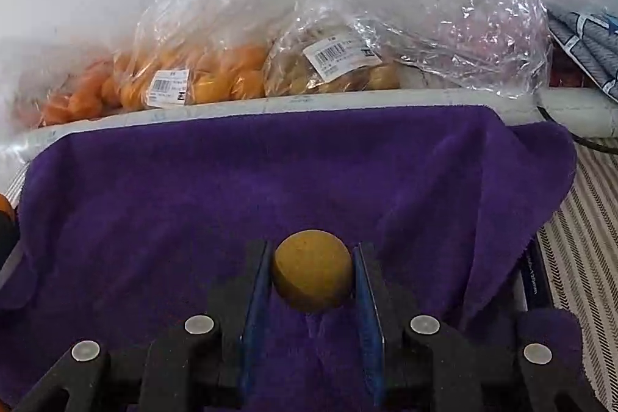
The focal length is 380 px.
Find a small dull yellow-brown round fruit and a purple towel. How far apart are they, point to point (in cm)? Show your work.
Small dull yellow-brown round fruit: pixel (312, 275), depth ≈ 10.6 cm
Purple towel: pixel (133, 220), depth ≈ 22.8 cm
Gap in the image plane ≈ 12.0 cm
Depth gap = 22.8 - 10.6 = 12.2 cm
Total distance = √(gap in the image plane² + depth gap²) = √(12.0² + 12.2²) = 17.1 cm
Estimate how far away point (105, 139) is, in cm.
26.3
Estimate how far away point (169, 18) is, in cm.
34.6
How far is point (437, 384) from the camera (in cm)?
5.9
